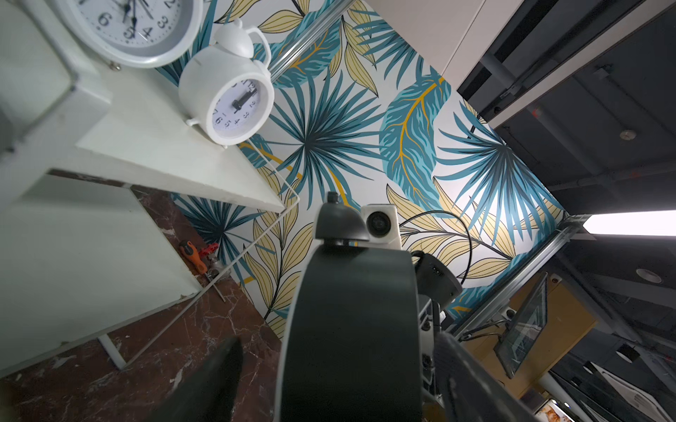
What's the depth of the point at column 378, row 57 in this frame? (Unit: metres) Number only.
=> 0.820
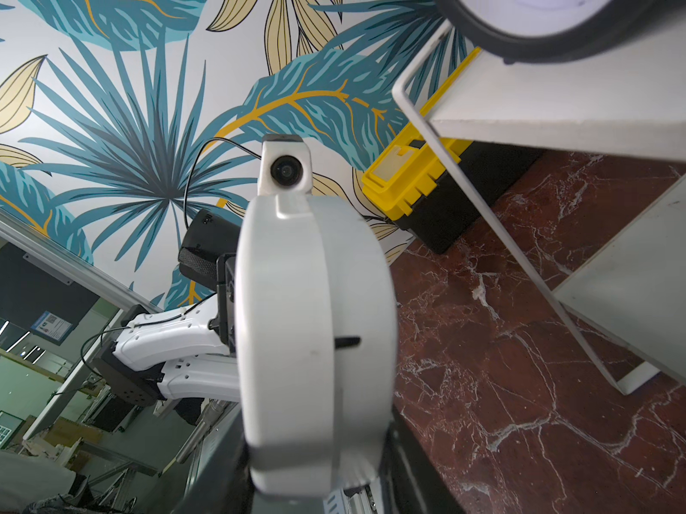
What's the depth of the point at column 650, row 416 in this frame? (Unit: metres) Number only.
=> 0.292
